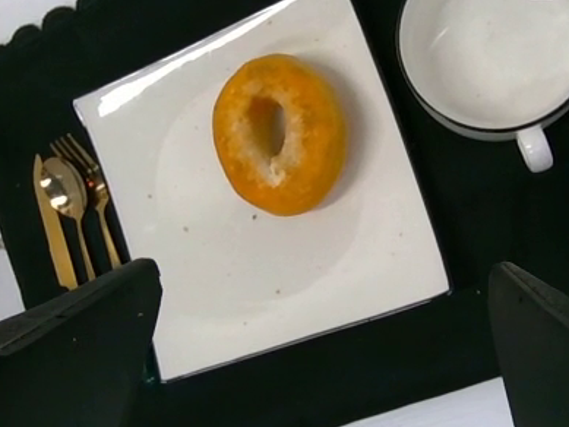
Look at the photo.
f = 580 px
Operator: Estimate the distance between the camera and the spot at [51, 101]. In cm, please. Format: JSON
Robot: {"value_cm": 46.1}
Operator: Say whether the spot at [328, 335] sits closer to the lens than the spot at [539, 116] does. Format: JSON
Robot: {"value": false}
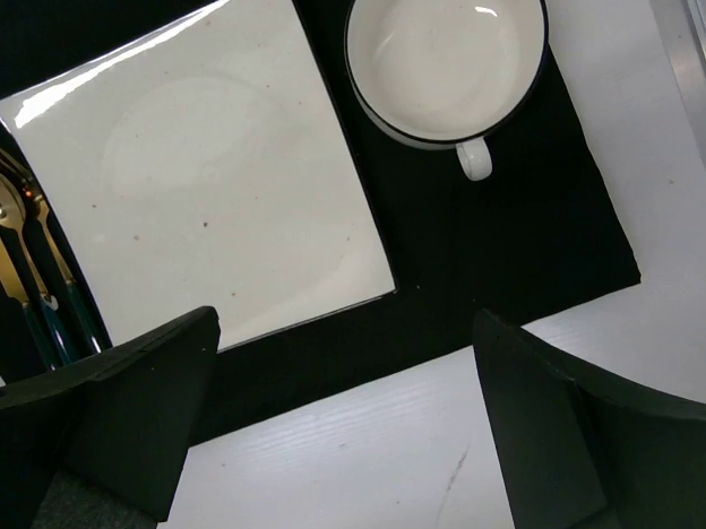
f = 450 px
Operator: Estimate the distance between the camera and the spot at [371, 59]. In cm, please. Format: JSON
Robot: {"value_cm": 25.4}
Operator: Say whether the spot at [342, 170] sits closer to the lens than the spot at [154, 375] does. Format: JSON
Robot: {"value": false}
